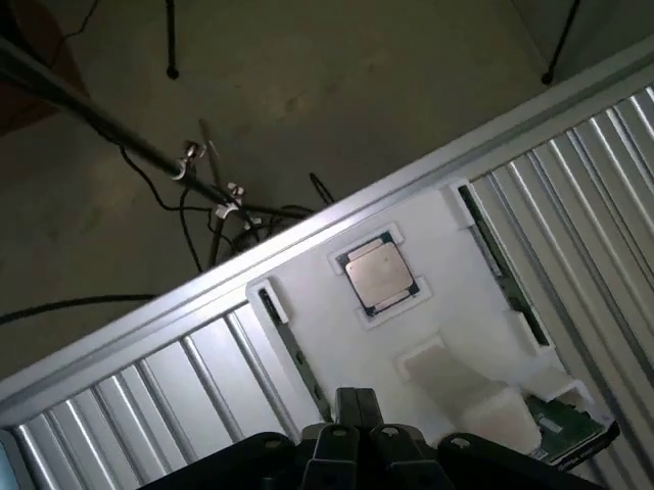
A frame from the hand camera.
depth at the ram at 294,353 (inches) = 11.6
measured depth of the white fixture at 430,230 (inches) = 12.5
depth at the square silver CPU at 378,278 (inches) = 11.8
more distant: the spot at 577,458 or the spot at 101,168 = spot at 101,168
depth order the spot at 539,324 vs the spot at 49,240 - farther = spot at 49,240
the spot at 49,240 ↔ the white fixture at 430,230 distance (inches) = 48.5
